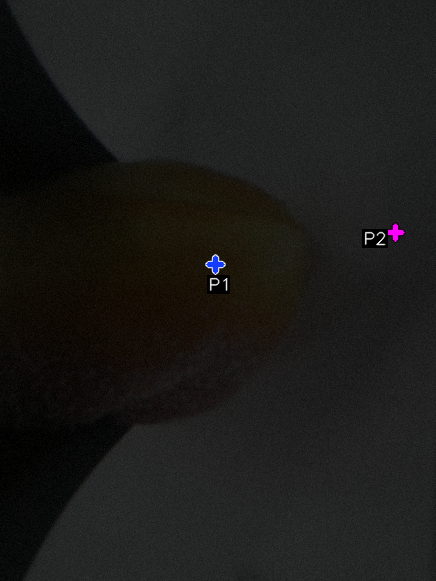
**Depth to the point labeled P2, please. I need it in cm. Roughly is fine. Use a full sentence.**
Relative to the camera, the point labeled P2 sits at a depth of 9 cm.

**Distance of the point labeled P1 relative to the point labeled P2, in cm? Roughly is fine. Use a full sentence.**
The direct distance between the point labeled P2 and the point labeled P1 works out to 4 cm.

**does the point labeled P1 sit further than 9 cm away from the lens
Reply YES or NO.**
NO

